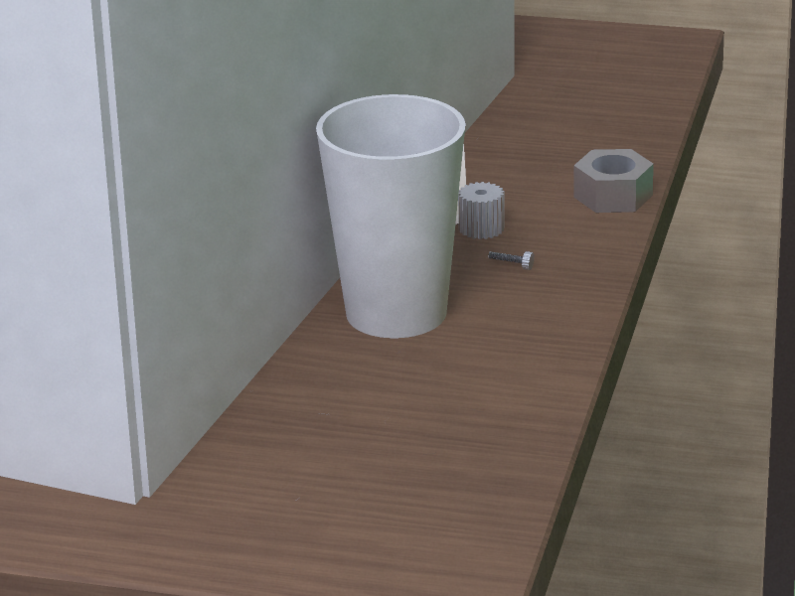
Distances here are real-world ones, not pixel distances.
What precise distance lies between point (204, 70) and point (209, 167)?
49 mm

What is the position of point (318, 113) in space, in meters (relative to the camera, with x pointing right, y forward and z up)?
(-0.040, 1.370, 0.094)

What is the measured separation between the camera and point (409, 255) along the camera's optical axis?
135.0 centimetres

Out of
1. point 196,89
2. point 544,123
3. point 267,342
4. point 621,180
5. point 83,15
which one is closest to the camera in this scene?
point 83,15

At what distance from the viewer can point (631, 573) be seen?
2.317m

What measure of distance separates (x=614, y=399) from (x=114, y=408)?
1.056 meters

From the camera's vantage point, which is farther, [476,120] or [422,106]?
[476,120]

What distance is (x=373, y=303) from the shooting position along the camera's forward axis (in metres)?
1.369

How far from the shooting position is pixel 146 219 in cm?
120.2

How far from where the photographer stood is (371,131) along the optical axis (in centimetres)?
138.4

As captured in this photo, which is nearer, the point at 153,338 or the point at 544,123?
the point at 153,338

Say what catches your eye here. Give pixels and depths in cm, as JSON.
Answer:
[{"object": "cup", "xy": [393, 208], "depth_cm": 133.2}, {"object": "nut", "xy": [613, 181], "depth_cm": 148.3}]

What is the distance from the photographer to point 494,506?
1.241m

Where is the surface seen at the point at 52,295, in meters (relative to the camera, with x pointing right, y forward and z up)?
(-0.156, 1.209, 0.001)

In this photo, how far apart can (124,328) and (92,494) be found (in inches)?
3.72

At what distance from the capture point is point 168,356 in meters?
1.248

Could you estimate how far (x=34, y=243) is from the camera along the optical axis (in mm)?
1199

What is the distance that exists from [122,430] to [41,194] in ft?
0.396
